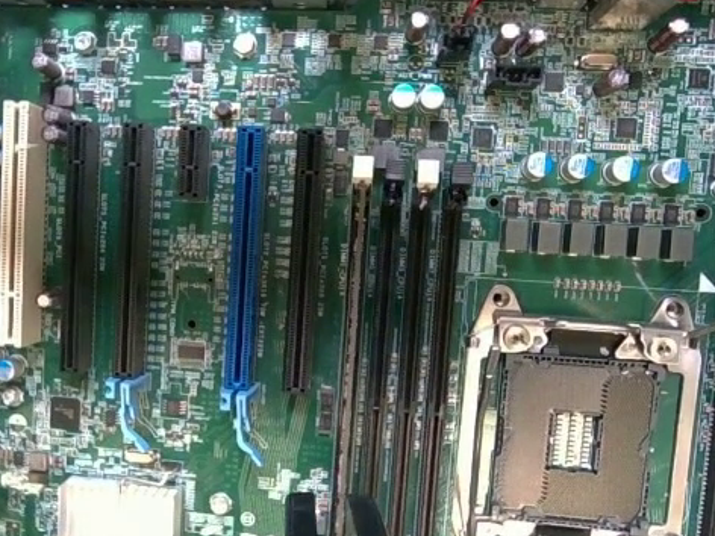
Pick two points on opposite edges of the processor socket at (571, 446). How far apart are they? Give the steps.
Physical size ≈ 7.8 cm
Opposite edges: (457, 438), (691, 455)
Apparent size = sqrt((691 - 457)^2 + (455 - 438)^2) = 235 px
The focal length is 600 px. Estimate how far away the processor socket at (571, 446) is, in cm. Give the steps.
Distance = focal length * physical size / apparent size = 600 * 7.8 / 235 = 19.9 cm
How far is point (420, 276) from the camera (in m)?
0.204
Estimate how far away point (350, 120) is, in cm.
20.7
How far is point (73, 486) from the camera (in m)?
0.215
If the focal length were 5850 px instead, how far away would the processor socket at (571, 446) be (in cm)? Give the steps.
Distance = focal length * physical size / apparent size = 5850 * 7.8 / 235 = 194.2 cm
